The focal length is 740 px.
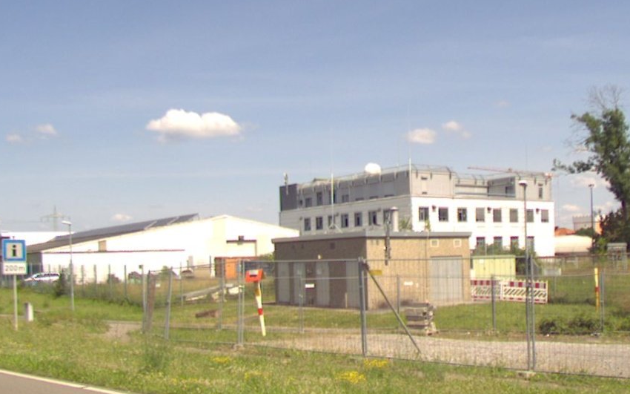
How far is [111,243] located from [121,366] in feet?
227

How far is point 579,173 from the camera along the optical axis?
3089 inches

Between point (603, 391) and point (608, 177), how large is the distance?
72135 millimetres

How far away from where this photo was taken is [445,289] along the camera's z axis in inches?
1349

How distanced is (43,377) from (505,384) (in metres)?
6.73

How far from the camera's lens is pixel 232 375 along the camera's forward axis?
10.4 meters

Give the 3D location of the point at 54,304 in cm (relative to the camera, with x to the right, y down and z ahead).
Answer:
(-1707, 698, 4956)

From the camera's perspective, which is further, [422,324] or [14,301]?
[14,301]

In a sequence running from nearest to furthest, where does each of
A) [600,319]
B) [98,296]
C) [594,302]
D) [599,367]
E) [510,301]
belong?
1. [599,367]
2. [600,319]
3. [594,302]
4. [510,301]
5. [98,296]

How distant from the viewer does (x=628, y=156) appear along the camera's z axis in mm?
74514

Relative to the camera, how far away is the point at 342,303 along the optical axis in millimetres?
32961

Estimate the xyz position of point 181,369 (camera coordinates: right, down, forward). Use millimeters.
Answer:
(-1949, 2490, 10893)

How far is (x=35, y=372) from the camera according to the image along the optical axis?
1142 centimetres

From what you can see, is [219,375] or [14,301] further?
[14,301]

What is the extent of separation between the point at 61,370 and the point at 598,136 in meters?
76.2

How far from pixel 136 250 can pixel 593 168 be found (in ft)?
162

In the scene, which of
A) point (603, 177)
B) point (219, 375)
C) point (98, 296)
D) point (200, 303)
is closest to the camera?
point (219, 375)

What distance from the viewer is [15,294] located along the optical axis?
60.4 meters

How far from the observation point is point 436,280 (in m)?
33.9

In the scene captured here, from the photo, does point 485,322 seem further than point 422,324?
Yes

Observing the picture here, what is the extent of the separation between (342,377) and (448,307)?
23.1m

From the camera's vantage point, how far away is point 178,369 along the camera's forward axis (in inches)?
455

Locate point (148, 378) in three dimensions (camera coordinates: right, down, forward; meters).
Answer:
(-2.24, 2.38, 9.99)
